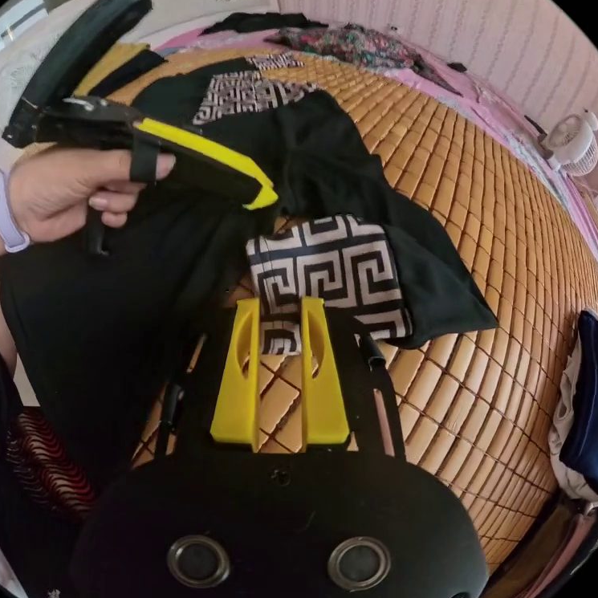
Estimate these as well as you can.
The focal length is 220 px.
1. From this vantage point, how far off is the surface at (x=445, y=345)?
approximately 177mm
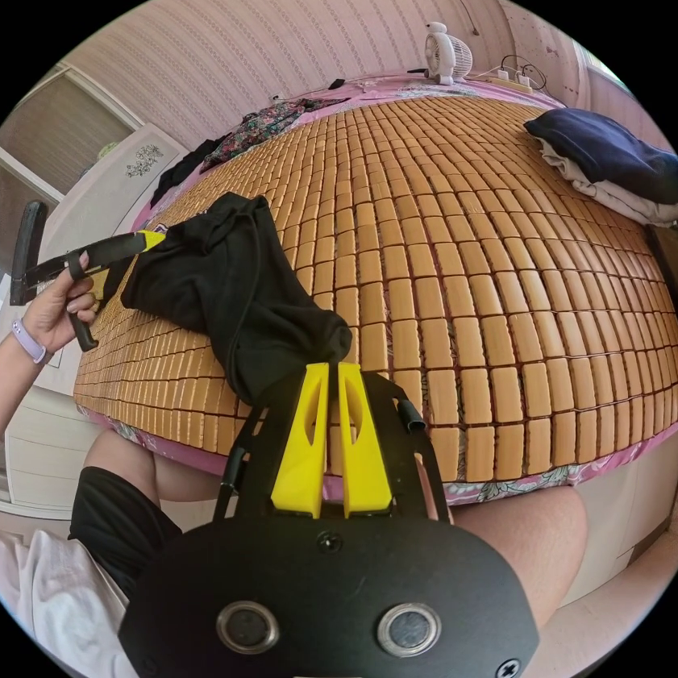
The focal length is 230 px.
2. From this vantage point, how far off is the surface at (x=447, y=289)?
approximately 181mm
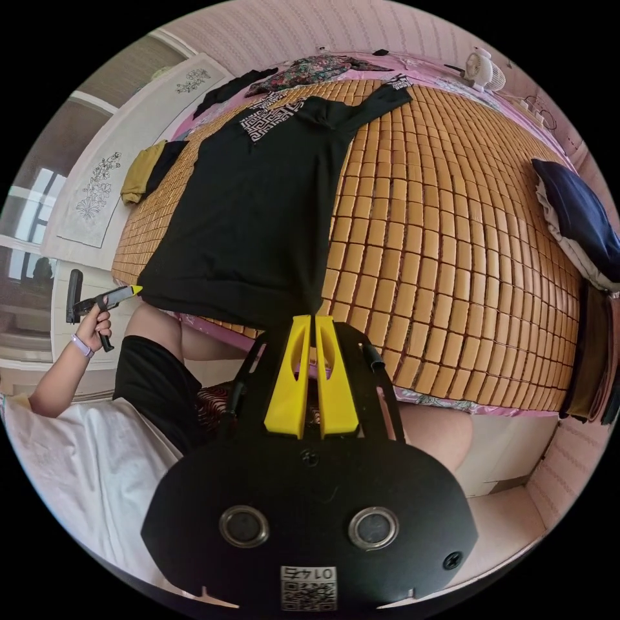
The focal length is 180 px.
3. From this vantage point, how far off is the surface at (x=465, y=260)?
approximately 179mm
